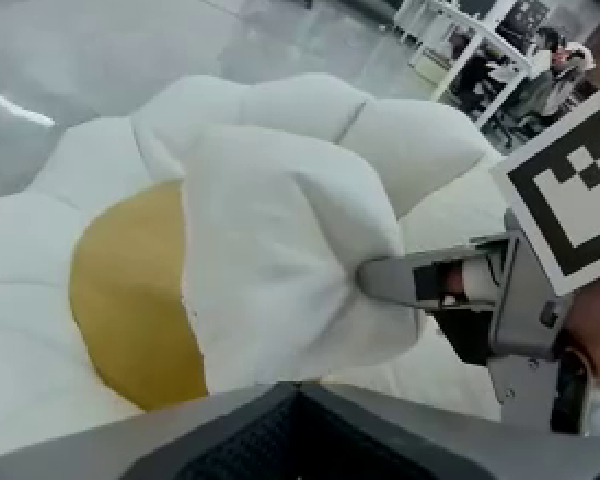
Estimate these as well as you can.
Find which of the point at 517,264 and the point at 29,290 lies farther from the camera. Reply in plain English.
The point at 29,290 is deeper.

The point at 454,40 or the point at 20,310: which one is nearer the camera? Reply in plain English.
It's the point at 20,310.

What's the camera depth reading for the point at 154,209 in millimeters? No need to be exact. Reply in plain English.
I'd say 444mm.

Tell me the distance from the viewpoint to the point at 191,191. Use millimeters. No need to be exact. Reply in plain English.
The depth is 257mm.

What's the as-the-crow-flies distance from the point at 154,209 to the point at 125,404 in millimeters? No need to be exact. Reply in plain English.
The distance is about 267mm.

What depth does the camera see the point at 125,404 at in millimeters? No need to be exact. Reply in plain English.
Maybe 271mm.

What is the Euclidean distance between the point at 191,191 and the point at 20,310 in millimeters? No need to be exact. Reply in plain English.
Looks like 235mm.

